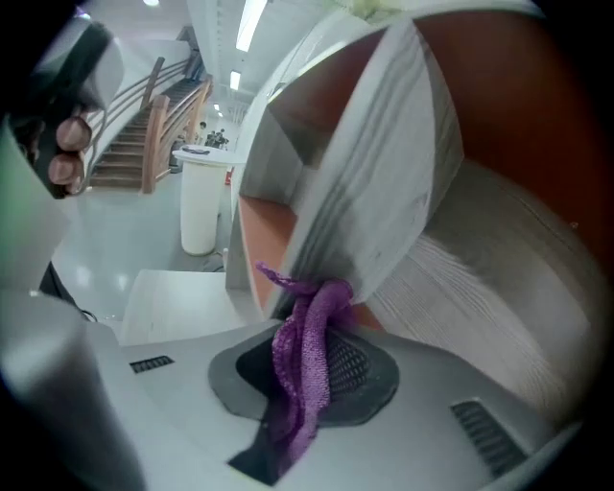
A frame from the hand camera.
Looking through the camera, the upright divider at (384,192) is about seven centimetres away.
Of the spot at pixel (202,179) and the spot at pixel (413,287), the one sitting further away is the spot at pixel (202,179).
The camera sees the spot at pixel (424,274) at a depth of thirteen centimetres.
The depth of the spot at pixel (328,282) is ten centimetres.
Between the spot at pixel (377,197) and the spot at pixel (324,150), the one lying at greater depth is the spot at pixel (324,150).
